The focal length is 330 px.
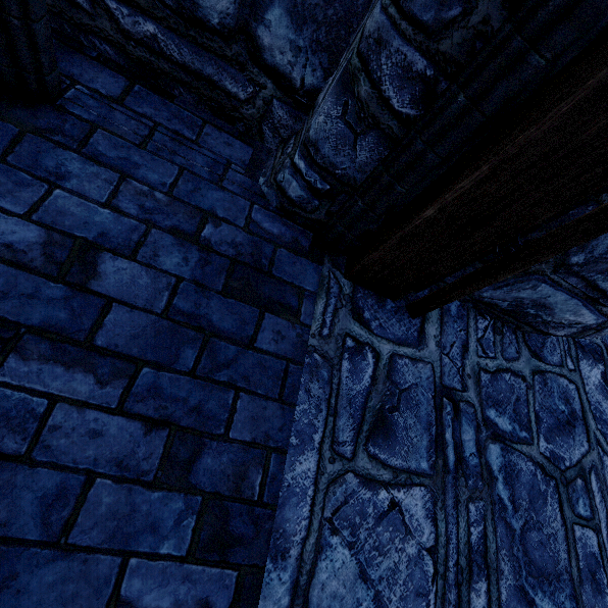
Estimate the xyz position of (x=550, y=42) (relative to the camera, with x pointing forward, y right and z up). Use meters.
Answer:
(0.86, 0.65, 0.69)

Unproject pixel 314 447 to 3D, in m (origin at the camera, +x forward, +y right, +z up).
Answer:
(1.37, 0.04, -0.60)

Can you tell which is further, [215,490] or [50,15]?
[50,15]

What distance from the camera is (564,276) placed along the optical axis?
1.77 meters

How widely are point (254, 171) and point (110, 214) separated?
4.47 meters

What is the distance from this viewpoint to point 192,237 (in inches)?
58.1

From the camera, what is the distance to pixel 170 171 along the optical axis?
5.09 ft

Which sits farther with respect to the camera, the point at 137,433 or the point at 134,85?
the point at 134,85

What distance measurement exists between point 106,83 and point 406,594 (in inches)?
104

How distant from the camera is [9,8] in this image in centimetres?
108

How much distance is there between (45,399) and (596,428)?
3248 millimetres

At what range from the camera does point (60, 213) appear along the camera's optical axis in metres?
1.26

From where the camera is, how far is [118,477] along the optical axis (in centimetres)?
105

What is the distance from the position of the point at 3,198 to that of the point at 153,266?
554mm

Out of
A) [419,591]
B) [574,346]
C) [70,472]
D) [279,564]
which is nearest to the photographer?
[70,472]

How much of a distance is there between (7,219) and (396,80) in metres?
1.45

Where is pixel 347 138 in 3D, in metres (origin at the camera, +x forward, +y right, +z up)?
(1.32, 0.17, 0.67)

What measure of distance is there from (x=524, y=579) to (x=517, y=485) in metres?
0.42

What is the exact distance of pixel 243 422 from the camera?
1.28 metres

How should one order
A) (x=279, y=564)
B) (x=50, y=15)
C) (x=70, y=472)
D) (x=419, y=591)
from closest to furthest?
(x=70, y=472), (x=279, y=564), (x=419, y=591), (x=50, y=15)

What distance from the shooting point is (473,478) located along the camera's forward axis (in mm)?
1687

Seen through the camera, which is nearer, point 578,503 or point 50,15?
point 50,15

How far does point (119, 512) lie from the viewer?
1.02 m
